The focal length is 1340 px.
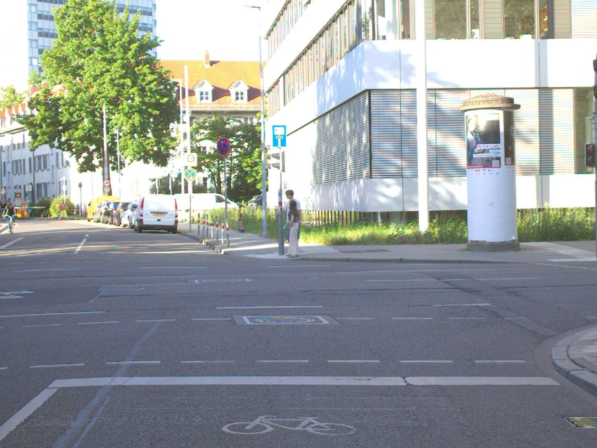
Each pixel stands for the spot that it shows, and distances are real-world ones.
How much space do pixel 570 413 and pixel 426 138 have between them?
123 ft

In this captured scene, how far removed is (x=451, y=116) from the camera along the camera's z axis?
47216mm

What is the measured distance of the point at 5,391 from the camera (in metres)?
11.3

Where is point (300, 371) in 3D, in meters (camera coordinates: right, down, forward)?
(0.02, 1.33, 12.22)

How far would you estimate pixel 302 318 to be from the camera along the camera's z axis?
56.2 ft

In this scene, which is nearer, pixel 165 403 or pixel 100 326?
pixel 165 403

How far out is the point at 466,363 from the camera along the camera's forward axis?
42.0ft

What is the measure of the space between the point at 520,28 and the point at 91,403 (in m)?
44.7

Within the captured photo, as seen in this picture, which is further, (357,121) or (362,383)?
(357,121)

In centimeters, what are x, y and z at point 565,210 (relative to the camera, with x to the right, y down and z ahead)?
(833, -43, 4172)

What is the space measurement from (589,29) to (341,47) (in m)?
14.4

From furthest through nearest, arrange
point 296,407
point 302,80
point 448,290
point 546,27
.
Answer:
point 302,80, point 546,27, point 448,290, point 296,407

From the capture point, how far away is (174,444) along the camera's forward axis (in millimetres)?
8538

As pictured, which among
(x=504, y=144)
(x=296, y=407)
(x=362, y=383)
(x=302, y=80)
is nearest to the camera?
(x=296, y=407)

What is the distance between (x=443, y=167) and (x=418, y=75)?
3.35 metres

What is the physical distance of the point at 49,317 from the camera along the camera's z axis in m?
17.9

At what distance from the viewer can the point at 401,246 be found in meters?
39.1

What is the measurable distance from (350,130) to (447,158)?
9.00 m

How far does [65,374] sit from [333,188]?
4879cm

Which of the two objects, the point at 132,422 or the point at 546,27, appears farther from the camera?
the point at 546,27

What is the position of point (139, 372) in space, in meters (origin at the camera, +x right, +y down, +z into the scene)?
(-1.43, 1.33, 12.09)

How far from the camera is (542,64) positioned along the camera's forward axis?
4731 centimetres

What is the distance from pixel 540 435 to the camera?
8985 mm
